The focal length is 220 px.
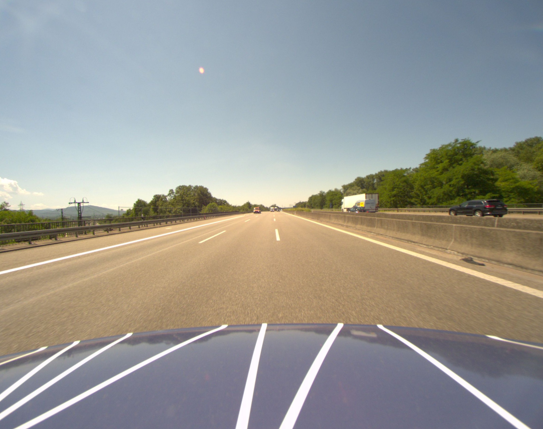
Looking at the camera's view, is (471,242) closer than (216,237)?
Yes

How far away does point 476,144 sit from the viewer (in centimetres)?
4305

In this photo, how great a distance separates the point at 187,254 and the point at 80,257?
4.31m

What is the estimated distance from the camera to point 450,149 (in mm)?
44300

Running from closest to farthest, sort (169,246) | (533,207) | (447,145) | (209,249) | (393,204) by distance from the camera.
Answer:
(209,249), (169,246), (533,207), (447,145), (393,204)

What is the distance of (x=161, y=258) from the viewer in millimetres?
7895

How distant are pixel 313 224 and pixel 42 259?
18.2 meters

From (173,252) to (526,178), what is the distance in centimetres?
6351

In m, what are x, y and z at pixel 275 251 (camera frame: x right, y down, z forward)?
(0.12, 1.41, 8.50)

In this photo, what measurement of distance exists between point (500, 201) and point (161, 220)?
49.7 meters

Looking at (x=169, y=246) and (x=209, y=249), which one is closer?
(x=209, y=249)

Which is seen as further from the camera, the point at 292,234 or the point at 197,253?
the point at 292,234

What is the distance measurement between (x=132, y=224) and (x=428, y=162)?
181 feet

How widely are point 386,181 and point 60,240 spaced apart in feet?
214

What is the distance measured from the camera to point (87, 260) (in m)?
7.93

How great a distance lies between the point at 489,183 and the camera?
37902mm

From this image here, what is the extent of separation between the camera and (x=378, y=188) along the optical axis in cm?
6740

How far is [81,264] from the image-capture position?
7.17m

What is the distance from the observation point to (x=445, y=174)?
142 ft

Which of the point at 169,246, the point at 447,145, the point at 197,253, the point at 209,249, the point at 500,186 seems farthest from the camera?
the point at 447,145

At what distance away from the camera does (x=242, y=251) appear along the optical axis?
351 inches

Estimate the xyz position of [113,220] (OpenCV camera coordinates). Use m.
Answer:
(-13.08, 0.49, 18.06)

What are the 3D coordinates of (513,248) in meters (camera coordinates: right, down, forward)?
(5.50, 0.77, 5.31)
